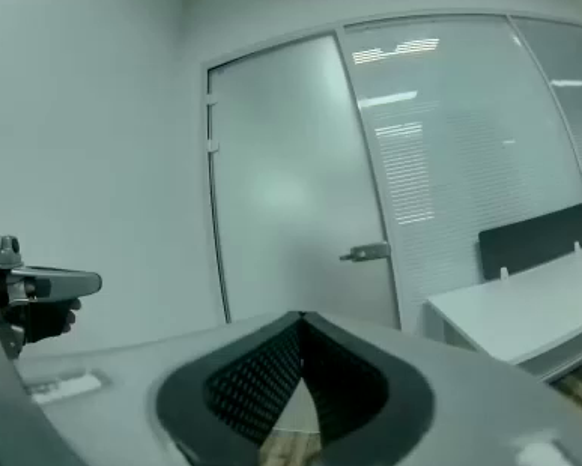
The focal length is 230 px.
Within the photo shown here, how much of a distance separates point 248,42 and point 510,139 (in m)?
1.66

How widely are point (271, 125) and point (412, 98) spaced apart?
0.77m

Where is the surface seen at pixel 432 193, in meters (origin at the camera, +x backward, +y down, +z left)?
(-0.927, -0.170, -0.655)

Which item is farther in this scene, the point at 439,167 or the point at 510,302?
the point at 439,167

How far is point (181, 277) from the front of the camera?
4.057 ft

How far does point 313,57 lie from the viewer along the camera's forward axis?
3.485 ft

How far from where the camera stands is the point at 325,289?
1.07m

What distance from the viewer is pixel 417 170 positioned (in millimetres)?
943

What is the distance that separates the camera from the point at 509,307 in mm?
558

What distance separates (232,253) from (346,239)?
59.5 cm

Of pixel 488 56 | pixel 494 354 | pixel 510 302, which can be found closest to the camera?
pixel 494 354

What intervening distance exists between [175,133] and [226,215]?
0.67m

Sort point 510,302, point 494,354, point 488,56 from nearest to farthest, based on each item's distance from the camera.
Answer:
point 494,354 → point 510,302 → point 488,56

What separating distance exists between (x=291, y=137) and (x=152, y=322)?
1155 millimetres

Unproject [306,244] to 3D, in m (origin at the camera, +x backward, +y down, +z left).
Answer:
(-1.095, 0.055, -0.072)

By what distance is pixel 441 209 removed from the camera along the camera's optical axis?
918 millimetres

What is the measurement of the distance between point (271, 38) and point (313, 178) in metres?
0.97

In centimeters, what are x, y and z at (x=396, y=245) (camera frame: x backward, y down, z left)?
(-96.5, 6.6, -47.1)

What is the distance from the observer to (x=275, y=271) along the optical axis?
44.81 inches

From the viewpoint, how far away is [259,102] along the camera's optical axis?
1152mm

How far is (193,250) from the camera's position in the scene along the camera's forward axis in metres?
1.23

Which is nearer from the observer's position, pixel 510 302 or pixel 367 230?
pixel 510 302
